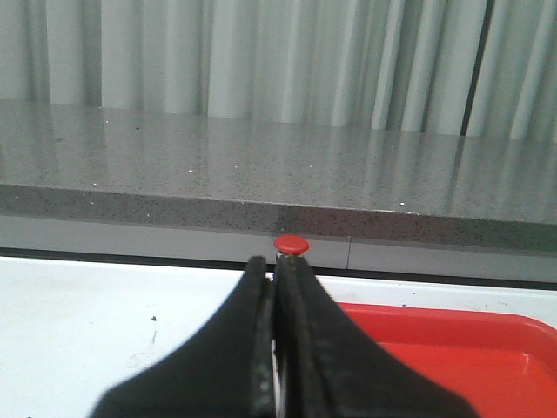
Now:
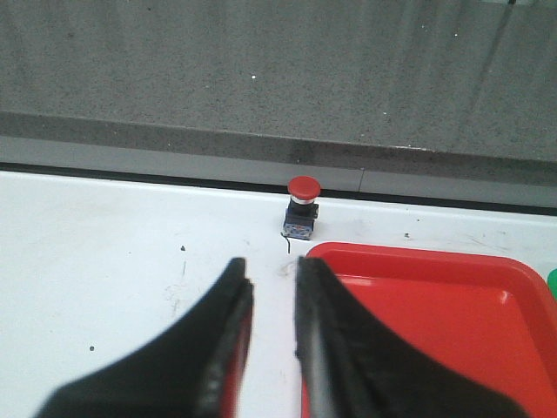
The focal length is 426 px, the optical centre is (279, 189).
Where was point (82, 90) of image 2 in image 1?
[63, 170]
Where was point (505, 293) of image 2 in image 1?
[524, 355]
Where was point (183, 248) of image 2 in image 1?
[154, 318]
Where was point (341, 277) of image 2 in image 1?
hidden
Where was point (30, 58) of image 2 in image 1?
[15, 151]
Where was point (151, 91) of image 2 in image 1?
[134, 173]
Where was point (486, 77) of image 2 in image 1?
[454, 172]
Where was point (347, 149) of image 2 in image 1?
[332, 214]
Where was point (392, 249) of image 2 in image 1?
[390, 307]
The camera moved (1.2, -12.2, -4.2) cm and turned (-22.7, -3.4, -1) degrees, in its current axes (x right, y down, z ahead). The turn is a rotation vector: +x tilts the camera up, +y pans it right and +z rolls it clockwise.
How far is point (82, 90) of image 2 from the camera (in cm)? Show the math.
Same point in image 1: (63, 170)
Lens distortion: small
With the camera's turn undone = (63, 170) rotated by (22.7, 3.4, 1) degrees = (76, -13)
Parallax in y = -13 − 90 = -103 px
Pixels from centre = -13 − 189 = -202 px
Depth = (focal length × move down − pixels from centre × move ahead) / parallax = (426 × (-12.2) − (-202) × (-4.2)) / (-103) = (-5197.2 − 848.4) / (-103) = -6045.6 / (-103) = 58.7 cm
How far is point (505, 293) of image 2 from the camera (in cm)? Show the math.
Same point in image 1: (524, 355)
Lens distortion: small
With the camera's turn undone = (524, 355) rotated by (22.7, 3.4, 1) degrees = (538, 185)
Parallax in y = 185 − 293 = -108 px
Pixels from centre = 185 − 189 = -4 px
Depth = (focal length × move down − pixels from centre × move ahead) / parallax = (426 × (-12.2) − (-4) × (-4.2)) / (-108) = (-5197.2 − 16.8) / (-108) = -5214 / (-108) = 48.3 cm
